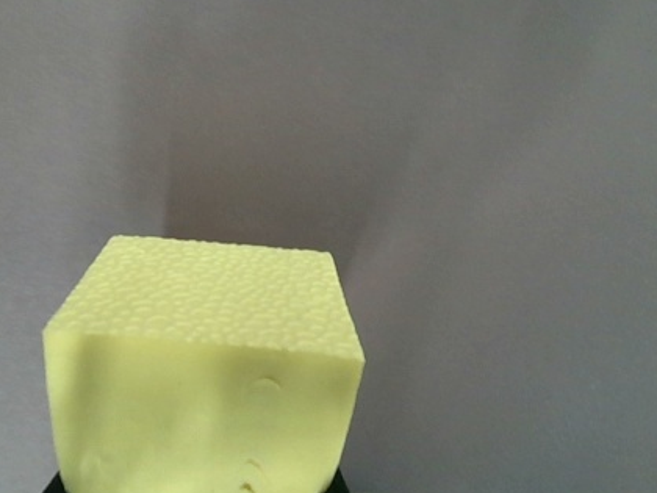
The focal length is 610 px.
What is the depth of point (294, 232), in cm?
21.1
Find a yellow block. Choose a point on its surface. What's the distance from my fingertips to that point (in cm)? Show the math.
Where the fingertips would meet: at (203, 462), depth ≈ 16.4 cm
Yellow block: at (202, 360), depth ≈ 11.5 cm
Forward = object depth − fingertip depth = 11.5 − 16.4 = -4.9 cm
Right of the fingertips ≈ 0.3 cm
Down from the fingertips ≈ -3.7 cm
Straight-line distance = √(forward² + right² + down²) = √((-4.9)² + 0.3² + (-3.7)²) = 6.1 cm
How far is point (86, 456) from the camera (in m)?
0.12
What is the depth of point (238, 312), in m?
0.13
